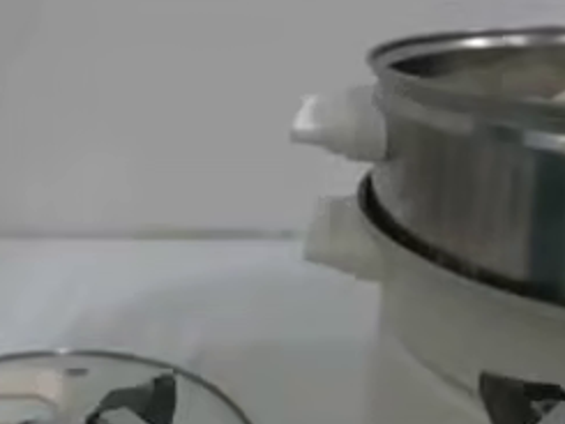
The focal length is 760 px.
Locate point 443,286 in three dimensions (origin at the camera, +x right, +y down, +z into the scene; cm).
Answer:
(6.5, 3.0, 30.6)

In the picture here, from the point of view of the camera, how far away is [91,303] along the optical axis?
0.617 metres

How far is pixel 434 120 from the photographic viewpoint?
29.7cm

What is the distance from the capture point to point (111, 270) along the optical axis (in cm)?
67.7

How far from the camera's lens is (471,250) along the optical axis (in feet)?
0.953

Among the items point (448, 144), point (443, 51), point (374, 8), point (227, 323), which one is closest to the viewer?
point (448, 144)

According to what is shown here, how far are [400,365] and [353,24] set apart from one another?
39.5 centimetres

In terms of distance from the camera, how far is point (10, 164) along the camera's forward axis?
0.738m

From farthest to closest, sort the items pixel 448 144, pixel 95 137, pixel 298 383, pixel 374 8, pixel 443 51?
pixel 95 137 → pixel 374 8 → pixel 298 383 → pixel 443 51 → pixel 448 144

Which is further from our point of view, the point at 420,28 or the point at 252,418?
the point at 420,28

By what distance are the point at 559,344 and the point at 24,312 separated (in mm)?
447

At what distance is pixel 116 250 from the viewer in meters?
0.726

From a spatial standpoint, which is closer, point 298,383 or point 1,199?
point 298,383

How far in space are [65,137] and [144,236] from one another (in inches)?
4.80

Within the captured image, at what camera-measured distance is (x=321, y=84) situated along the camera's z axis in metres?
0.697

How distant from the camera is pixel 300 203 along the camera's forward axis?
0.738m

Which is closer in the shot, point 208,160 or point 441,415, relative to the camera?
point 441,415

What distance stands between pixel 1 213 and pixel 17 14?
196 millimetres

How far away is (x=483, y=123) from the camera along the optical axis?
0.897ft

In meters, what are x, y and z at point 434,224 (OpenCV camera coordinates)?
(0.062, 0.005, 0.309)

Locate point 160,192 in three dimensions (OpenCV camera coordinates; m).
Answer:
(-0.119, -0.019, 0.741)

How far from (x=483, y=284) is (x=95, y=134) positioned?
1.695ft

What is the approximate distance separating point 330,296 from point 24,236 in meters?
0.330
